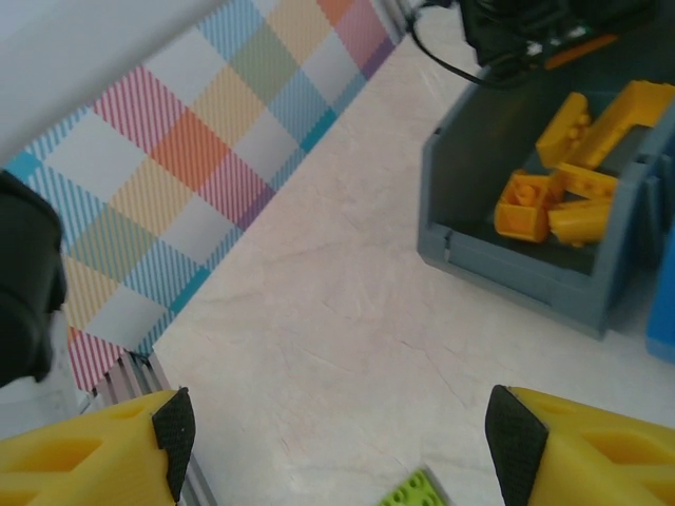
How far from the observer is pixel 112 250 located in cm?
58.6

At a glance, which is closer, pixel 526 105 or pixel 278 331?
pixel 526 105

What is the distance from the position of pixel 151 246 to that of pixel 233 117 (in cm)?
23.0

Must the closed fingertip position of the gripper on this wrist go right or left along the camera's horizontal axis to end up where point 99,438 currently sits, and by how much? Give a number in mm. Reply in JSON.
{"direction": "left", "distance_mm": 40}

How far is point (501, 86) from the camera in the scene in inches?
13.55

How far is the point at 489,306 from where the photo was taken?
0.351 meters

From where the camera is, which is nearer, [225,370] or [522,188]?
[522,188]

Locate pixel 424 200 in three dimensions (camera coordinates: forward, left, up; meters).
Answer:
(0.342, -0.076, 0.044)

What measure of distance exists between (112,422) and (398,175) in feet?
1.520

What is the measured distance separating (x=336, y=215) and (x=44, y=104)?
40.3cm

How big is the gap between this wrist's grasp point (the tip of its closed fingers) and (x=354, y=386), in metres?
0.304

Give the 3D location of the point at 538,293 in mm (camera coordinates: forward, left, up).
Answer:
(282, -141, -27)

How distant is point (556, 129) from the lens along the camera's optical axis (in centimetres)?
36.6

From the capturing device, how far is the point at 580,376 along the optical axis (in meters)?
0.286

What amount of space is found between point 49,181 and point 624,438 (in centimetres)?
61.1

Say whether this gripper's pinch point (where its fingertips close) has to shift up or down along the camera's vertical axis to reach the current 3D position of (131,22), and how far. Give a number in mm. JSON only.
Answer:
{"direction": "up", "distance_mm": 112}

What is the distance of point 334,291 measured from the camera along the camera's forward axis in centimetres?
46.2

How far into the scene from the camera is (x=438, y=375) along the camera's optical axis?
0.345 meters

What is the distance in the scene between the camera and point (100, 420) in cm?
7.5

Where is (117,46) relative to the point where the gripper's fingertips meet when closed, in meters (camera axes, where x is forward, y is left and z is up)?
(0.045, 0.074, 0.105)

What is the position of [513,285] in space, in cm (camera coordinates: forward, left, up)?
(29.8, -13.0, -2.2)

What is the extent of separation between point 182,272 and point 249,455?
13.57 inches

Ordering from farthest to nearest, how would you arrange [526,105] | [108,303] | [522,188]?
[108,303]
[526,105]
[522,188]

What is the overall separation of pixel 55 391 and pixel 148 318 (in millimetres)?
452

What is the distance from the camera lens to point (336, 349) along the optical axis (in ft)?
1.370

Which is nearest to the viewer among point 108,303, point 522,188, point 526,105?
point 522,188

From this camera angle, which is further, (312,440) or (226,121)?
(226,121)
